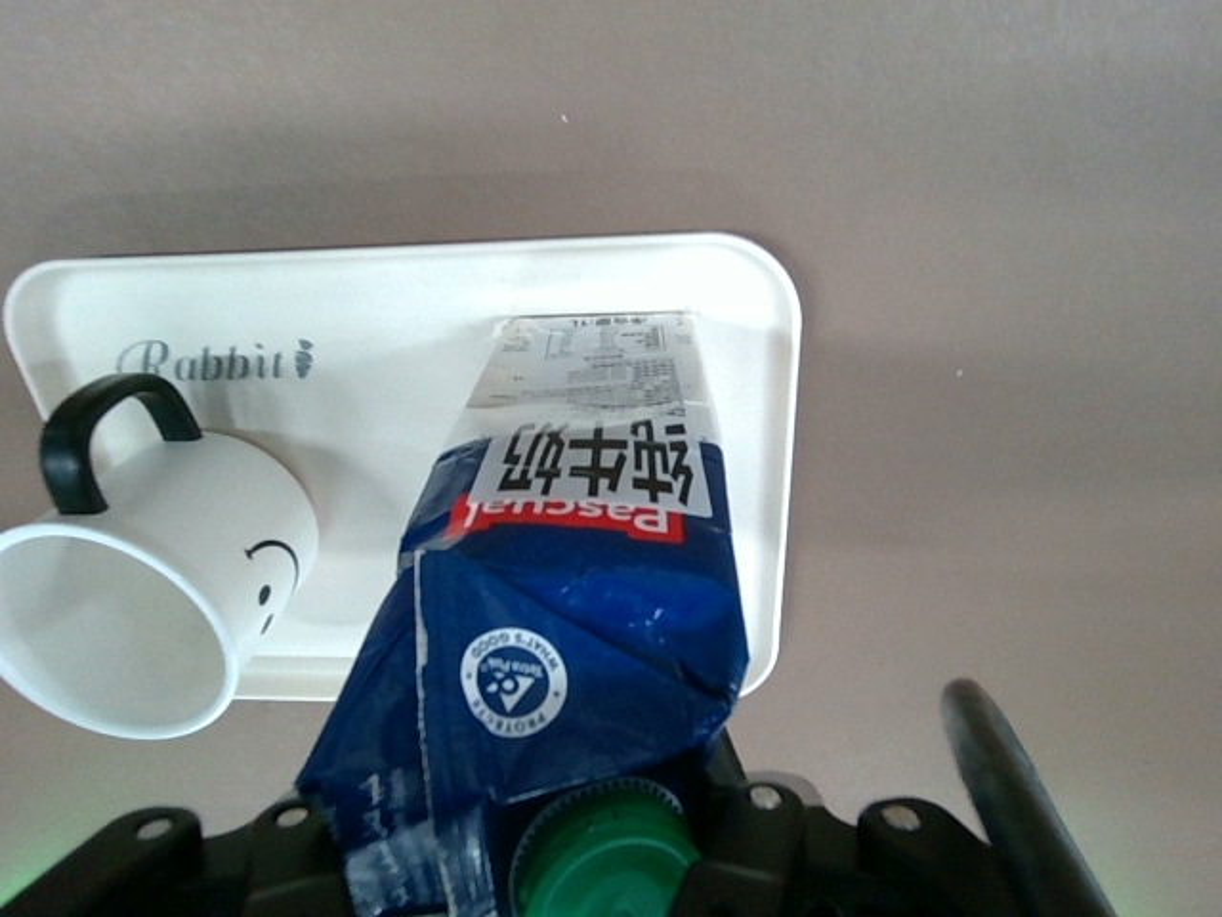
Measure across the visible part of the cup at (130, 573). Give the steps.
Actual span ≈ 11.6 cm
Opposite edges: (49, 709), (215, 435)
Span in pixels = √((215 - 49)² + (709 - 435)²) = 320 px
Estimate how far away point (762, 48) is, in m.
0.239
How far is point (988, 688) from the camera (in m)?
0.357
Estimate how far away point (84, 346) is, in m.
0.295
